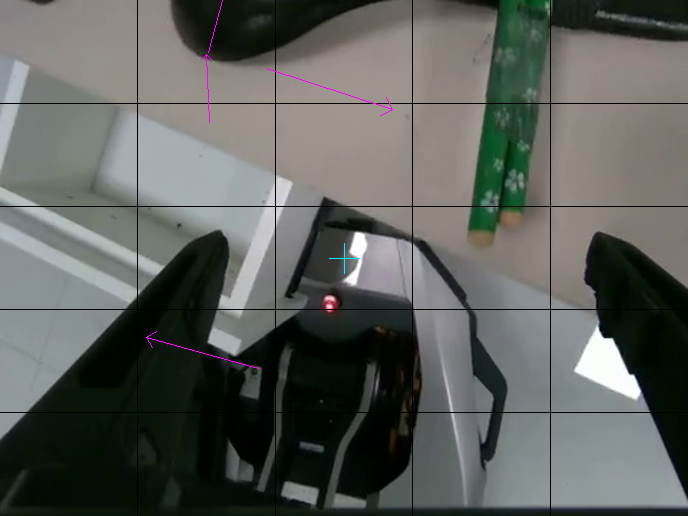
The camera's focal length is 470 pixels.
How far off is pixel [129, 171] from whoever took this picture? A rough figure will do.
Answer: 0.64 m
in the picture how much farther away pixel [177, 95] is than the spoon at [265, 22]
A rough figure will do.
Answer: 0.03 m
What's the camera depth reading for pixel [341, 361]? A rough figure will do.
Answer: 0.78 m
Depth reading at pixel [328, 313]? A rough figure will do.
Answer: 0.73 m
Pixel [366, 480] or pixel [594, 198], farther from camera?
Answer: pixel [366, 480]
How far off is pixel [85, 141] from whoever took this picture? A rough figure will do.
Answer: 0.60 m
